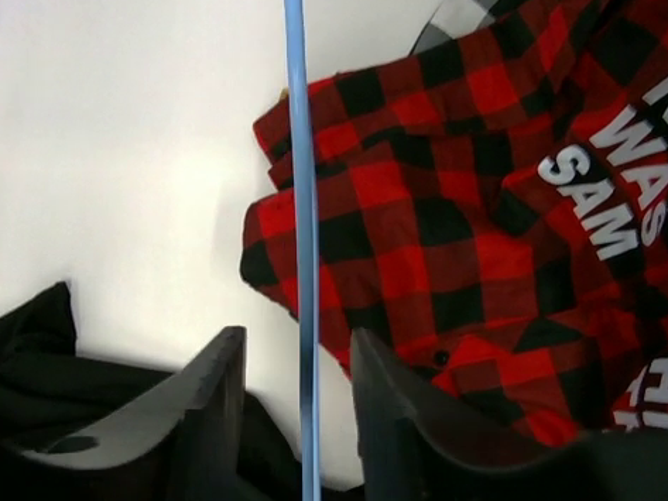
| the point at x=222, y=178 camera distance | 52.5 centimetres |
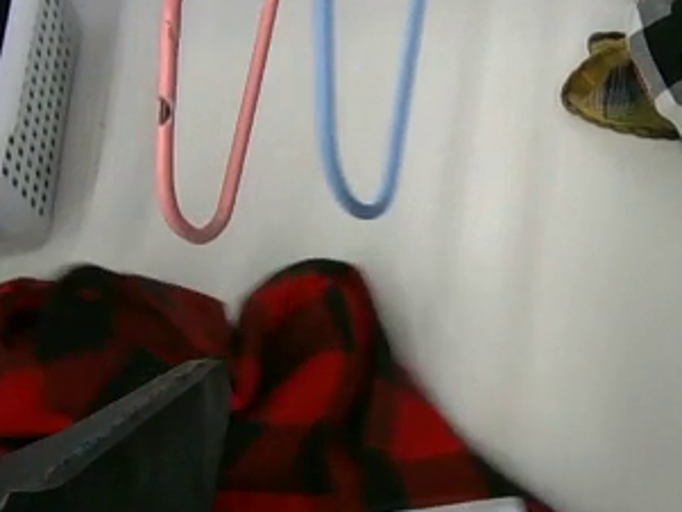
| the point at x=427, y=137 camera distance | 55.6 centimetres |
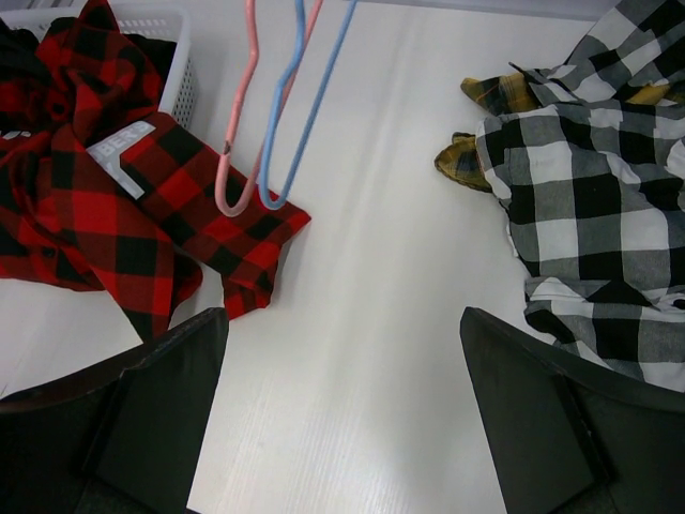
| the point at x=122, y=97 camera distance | 47.0 centimetres |
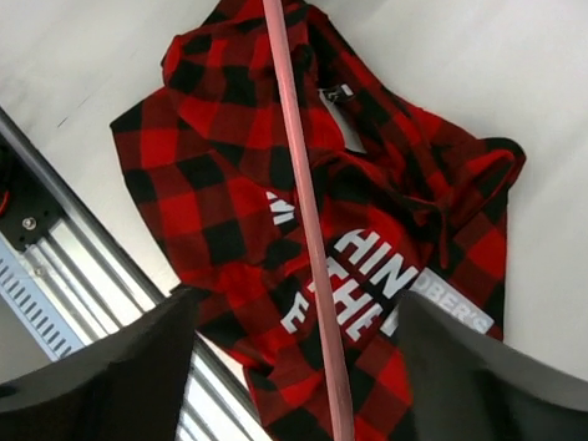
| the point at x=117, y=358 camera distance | 8.7 centimetres |
